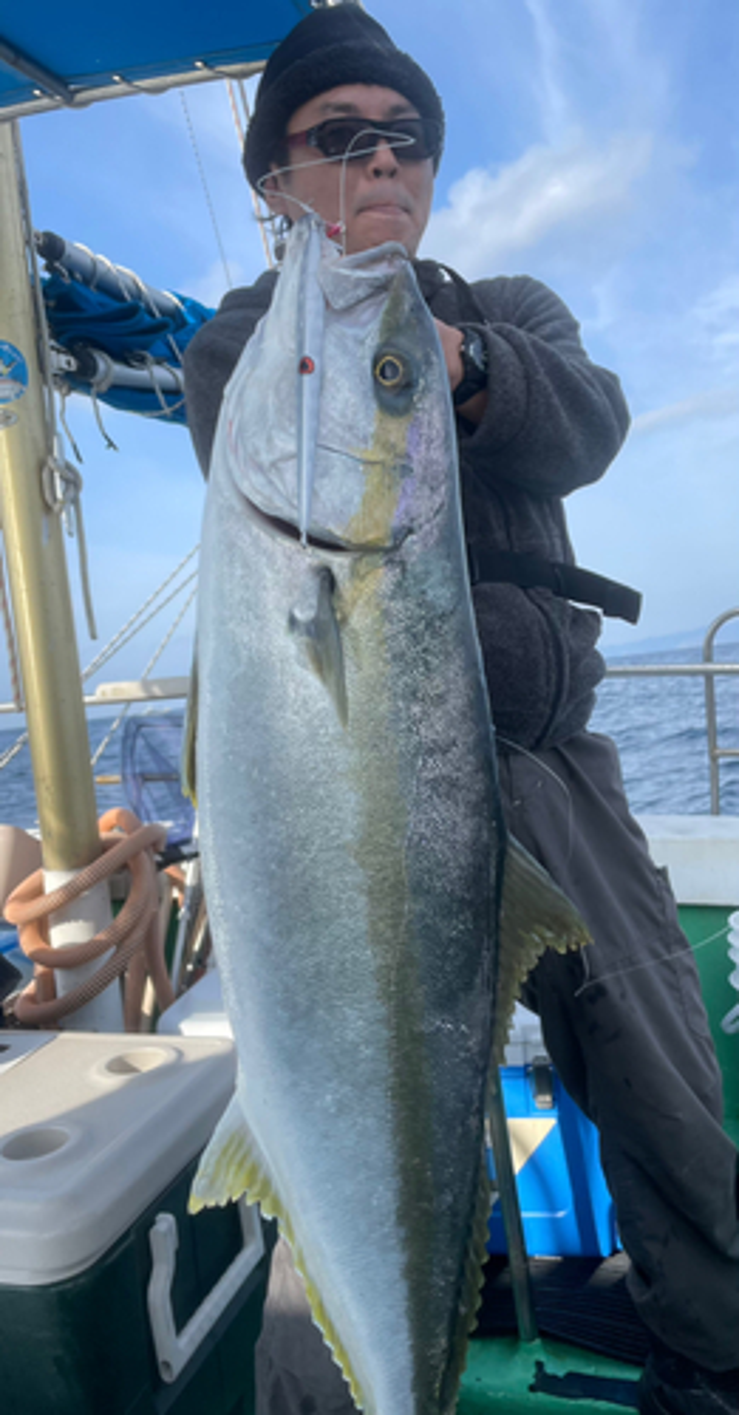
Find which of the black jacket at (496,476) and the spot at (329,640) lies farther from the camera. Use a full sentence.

Of the black jacket at (496,476) and the spot at (329,640), the one farther from the camera is the black jacket at (496,476).

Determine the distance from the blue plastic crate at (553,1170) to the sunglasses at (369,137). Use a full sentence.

Taking depth into account, the blue plastic crate at (553,1170) and the sunglasses at (369,137) are 126.2 centimetres apart.

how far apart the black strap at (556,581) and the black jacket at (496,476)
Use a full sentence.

The black strap at (556,581) and the black jacket at (496,476) are 11.9 centimetres apart.

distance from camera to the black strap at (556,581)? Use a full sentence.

The camera is separated from the black strap at (556,581) by 110.9 centimetres.

